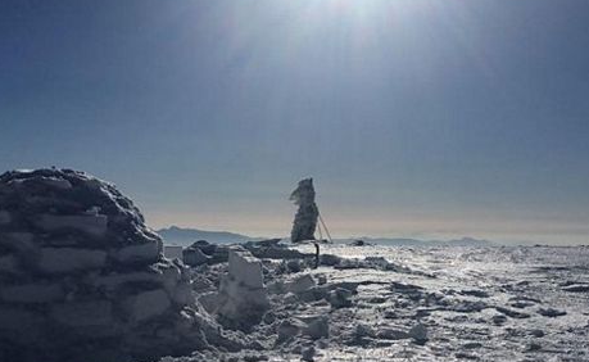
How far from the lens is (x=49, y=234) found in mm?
9808

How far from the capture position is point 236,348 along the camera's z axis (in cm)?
1042

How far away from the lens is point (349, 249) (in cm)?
2660

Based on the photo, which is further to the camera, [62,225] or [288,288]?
[288,288]

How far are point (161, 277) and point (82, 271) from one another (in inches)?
47.6

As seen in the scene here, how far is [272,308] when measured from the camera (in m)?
13.7

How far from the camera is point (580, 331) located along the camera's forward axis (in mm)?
12132

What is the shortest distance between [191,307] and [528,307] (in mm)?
7848

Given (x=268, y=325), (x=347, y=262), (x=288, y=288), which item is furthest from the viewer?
(x=347, y=262)

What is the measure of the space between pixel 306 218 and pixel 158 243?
18.6 metres

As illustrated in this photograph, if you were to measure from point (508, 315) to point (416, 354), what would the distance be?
4.59m

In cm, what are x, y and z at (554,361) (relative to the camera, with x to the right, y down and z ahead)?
(377, 262, 979)

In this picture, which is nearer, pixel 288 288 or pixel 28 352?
pixel 28 352

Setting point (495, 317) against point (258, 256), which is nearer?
point (495, 317)

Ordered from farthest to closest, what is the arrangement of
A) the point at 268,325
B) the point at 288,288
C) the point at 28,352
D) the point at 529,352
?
the point at 288,288
the point at 268,325
the point at 529,352
the point at 28,352

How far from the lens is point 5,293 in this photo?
9.12 meters

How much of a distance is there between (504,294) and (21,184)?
1171cm

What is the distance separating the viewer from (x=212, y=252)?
69.1 ft

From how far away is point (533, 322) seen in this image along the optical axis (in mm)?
13021

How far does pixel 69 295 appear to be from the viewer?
9.39 metres

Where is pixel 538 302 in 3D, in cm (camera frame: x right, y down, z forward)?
(559, 279, 1555)

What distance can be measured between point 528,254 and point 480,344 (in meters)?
22.6

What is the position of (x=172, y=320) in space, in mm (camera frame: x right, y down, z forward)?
(-1844, 2108, 10055)
